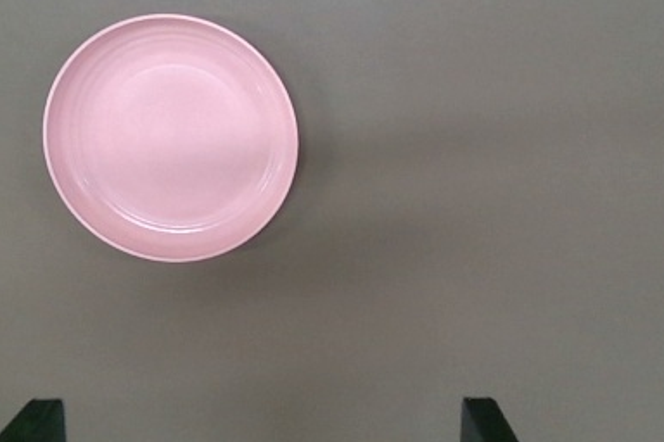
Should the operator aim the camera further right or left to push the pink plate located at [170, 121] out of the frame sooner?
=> right
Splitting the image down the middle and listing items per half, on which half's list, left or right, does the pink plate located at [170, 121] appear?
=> left
